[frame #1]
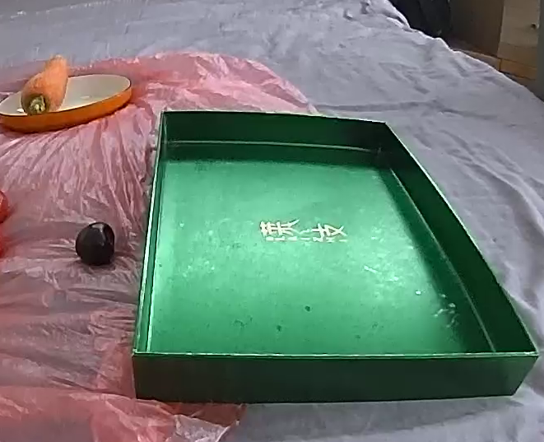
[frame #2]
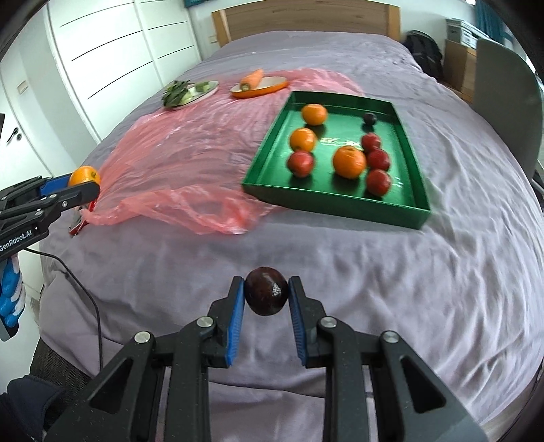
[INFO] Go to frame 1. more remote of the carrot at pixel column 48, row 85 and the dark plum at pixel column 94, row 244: The carrot
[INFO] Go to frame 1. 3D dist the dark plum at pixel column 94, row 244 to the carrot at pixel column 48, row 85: 13 in
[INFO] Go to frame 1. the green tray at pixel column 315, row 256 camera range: 14 in
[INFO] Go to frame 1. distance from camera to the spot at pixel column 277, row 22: 41 in
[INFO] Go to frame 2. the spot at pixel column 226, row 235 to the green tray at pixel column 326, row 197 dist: 5 in
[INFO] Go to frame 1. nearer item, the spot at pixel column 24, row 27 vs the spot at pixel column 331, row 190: The spot at pixel column 331, row 190
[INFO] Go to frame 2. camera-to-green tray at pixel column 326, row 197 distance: 8 in
